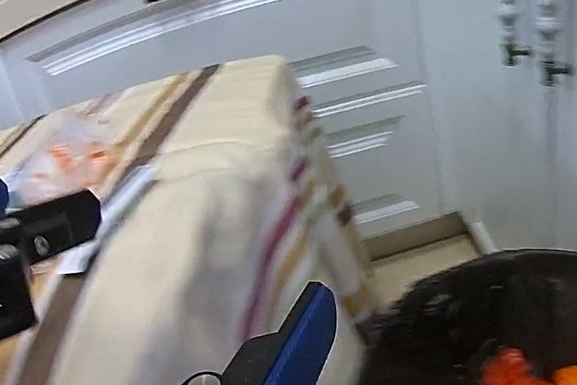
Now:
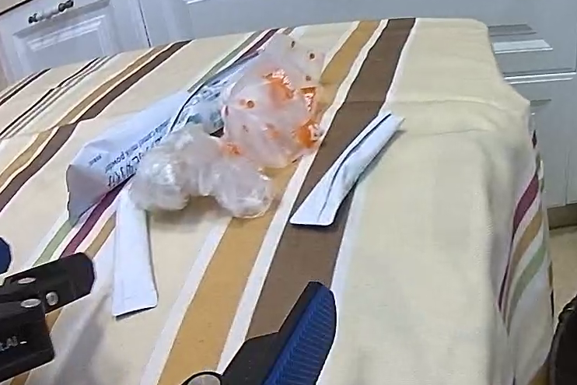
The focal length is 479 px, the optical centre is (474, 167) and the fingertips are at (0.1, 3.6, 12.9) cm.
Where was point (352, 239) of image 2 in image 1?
[94, 283]
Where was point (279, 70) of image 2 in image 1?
[62, 142]
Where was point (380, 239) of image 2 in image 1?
[112, 281]
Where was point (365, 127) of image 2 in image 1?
[126, 182]
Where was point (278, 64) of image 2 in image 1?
[65, 135]
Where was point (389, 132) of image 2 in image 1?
[143, 183]
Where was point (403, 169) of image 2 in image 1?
[144, 215]
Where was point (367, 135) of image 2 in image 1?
[125, 189]
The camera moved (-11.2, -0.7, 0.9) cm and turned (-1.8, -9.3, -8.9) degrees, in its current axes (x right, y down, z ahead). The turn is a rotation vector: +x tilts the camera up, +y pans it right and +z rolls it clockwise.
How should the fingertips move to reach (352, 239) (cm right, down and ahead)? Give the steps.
Match in image 1: (94, 283)
Lens distortion: too large to triangulate
Depth ≈ 19.8 cm
Right of the camera ≈ -5.2 cm
Down from the camera ≈ 3.0 cm
From the fingertips = (right, down, depth) - fingertips = (-5.2, 3.0, 19.8) - (0.1, 3.6, 12.9) = (-5.3, -0.6, 6.9) cm
Between the fingers? no
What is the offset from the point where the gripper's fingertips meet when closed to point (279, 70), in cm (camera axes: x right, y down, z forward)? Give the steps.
Match in image 1: (62, 142)
Lens distortion: too large to triangulate
Depth ≈ 25.0 cm
Right of the camera ≈ -11.0 cm
Down from the camera ≈ -5.5 cm
From the fingertips = (right, down, depth) - fingertips = (-11.0, -5.5, 25.0) - (0.1, 3.6, 12.9) = (-11.1, -9.1, 12.1) cm
Between the fingers? no
